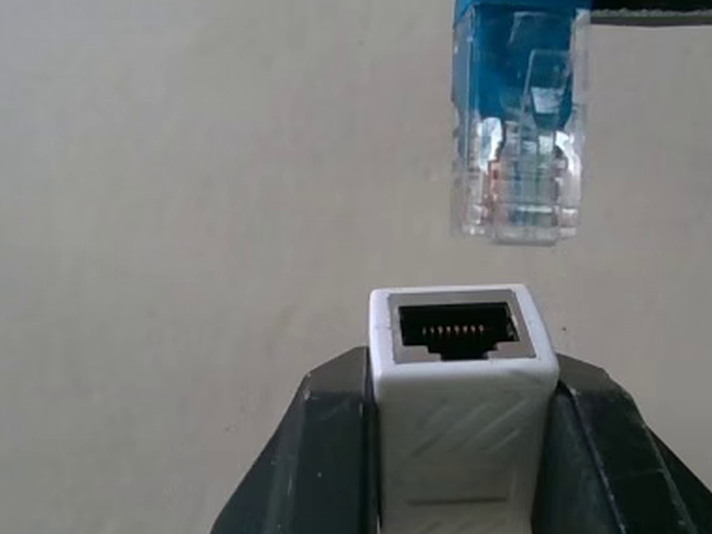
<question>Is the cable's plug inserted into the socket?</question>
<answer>No, the plug is outside the socket, with a gap between them.</answer>
<question>Tell me which of the surface at [583, 458] and the surface at [66, 23] sits nearer to the lens.</question>
<answer>the surface at [583, 458]</answer>
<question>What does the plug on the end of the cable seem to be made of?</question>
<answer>It seems to be made mostly of clear plastic.</answer>
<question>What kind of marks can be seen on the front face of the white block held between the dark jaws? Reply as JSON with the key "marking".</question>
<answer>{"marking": "diagonal streaks"}</answer>
<question>I'd like to know the distance between the surface at [354, 191] and the surface at [541, 27]. Measure in inches. A rough figure will do.</question>
<answer>about 3 inches</answer>
<question>which one is more distant the surface at [299, 105] or the white coupler at [462, 426]</question>
<answer>the surface at [299, 105]</answer>
<question>What's the depth of the surface at [354, 191] in this frame? Measure in inches. A rough figure will do.</question>
<answer>about 5 inches</answer>
